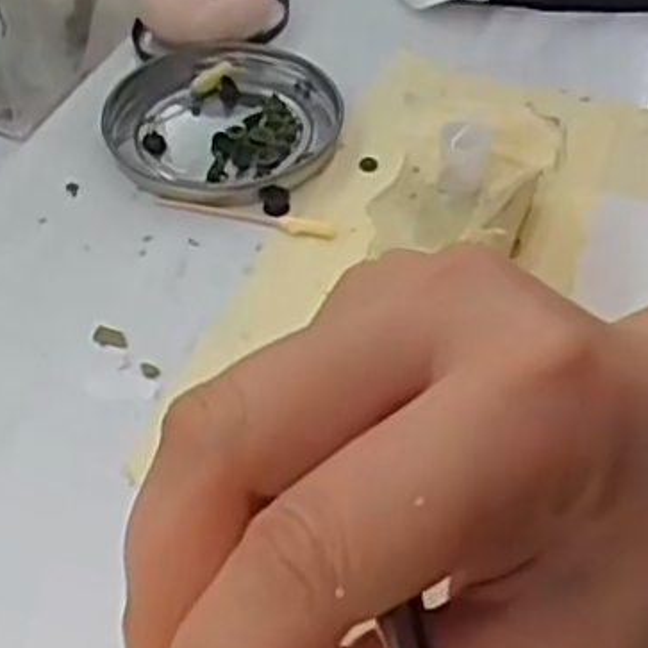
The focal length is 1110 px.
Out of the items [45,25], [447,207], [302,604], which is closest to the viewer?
[302,604]

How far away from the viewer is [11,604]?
256mm

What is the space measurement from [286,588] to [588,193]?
0.784 ft

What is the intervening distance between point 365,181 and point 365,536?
0.229 meters

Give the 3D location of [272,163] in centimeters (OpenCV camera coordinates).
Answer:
(-1.7, -5.2, 35.7)

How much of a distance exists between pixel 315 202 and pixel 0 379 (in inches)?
4.34

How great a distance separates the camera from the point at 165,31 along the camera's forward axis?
0.399 m

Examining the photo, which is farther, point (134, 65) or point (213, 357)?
point (134, 65)

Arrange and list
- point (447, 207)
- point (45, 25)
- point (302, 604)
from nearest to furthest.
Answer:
point (302, 604), point (447, 207), point (45, 25)

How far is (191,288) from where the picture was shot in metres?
0.326

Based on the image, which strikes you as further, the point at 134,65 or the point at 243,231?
the point at 134,65

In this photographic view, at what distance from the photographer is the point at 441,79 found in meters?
0.393

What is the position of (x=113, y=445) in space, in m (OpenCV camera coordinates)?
(-0.055, 0.031, 0.288)

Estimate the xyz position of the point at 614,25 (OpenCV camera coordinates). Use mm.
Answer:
(115, -117, 432)

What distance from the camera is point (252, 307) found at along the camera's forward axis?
319mm

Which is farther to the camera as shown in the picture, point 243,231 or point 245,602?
point 243,231

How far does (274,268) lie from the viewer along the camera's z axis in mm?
331

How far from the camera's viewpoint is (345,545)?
141mm

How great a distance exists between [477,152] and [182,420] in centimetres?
15.6

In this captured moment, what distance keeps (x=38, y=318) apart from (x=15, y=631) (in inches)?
3.88

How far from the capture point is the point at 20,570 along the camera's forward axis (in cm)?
26.1

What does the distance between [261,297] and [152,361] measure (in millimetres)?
38

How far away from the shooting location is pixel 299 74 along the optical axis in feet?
1.278
